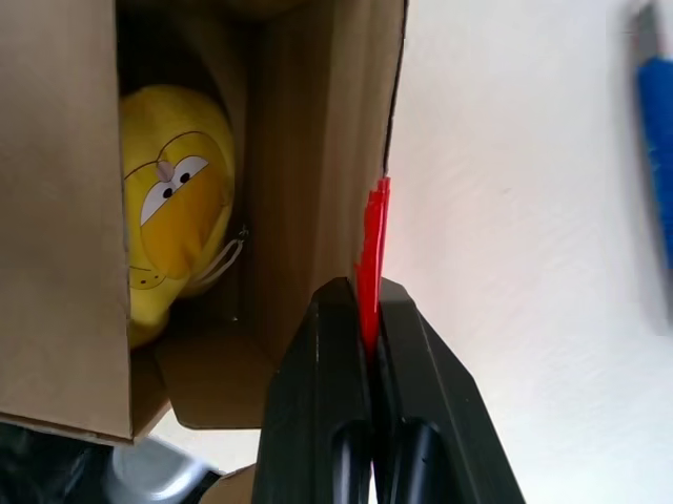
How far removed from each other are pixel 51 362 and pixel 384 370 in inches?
2.81

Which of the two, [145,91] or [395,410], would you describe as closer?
[395,410]

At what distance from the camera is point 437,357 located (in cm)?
6.6

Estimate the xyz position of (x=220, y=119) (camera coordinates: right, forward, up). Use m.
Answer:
(-0.038, 0.142, 0.045)

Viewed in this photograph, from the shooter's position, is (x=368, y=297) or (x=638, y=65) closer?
(x=368, y=297)

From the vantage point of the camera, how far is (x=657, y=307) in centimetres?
20.4

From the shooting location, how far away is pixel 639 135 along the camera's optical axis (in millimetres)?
188

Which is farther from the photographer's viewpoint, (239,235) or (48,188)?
(239,235)

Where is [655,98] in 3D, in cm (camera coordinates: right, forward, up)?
(14.5, 18.2, 6.8)

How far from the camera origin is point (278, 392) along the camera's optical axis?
2.42 inches

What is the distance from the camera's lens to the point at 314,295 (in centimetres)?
7.5

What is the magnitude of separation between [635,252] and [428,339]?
18.7 centimetres

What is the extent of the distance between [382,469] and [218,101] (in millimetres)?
146

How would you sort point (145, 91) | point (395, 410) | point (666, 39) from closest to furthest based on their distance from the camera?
point (395, 410) → point (145, 91) → point (666, 39)

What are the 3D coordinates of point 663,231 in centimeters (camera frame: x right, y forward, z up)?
(15.9, 19.5, 0.9)

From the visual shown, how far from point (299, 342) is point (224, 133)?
3.90 inches

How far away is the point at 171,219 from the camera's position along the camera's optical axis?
126 mm

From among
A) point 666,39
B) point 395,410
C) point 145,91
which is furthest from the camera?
point 666,39

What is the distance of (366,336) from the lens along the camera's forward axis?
69 mm

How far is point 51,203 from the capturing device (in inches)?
3.08

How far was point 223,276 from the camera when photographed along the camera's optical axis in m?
0.169

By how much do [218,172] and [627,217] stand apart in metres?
0.189

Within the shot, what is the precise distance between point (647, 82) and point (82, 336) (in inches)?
9.24
